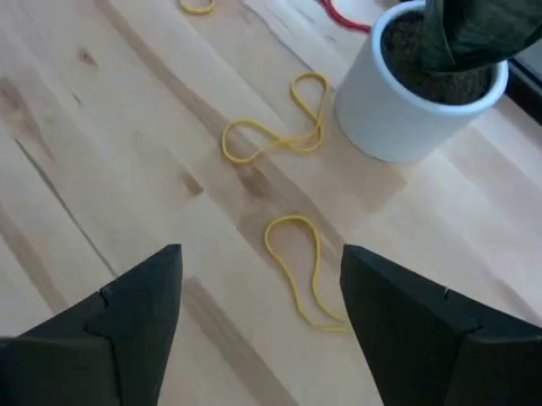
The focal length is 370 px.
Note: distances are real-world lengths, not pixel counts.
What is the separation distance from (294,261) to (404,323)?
189 mm

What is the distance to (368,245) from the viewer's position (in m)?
0.281

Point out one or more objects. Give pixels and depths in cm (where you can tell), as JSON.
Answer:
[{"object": "yellow band", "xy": [298, 265]}, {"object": "white plant pot", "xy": [417, 90], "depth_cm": 24.7}]

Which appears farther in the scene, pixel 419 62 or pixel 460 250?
pixel 460 250

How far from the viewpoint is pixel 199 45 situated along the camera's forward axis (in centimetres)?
31.3

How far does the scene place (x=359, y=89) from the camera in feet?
0.887

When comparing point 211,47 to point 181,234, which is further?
point 211,47

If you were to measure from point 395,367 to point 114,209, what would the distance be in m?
0.224

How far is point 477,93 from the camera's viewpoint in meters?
0.255

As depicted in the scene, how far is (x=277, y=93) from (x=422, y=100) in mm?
117

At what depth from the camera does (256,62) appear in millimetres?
317

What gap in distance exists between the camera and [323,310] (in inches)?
10.20

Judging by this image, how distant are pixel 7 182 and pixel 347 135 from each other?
0.261 m

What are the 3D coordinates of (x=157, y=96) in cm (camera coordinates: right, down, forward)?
(-9.2, -8.7, 29.0)

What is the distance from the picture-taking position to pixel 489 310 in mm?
72

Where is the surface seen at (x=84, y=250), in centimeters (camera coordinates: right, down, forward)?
(-12.9, 3.3, 24.1)

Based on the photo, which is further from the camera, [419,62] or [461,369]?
[419,62]

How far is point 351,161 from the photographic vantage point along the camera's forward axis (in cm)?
30.1
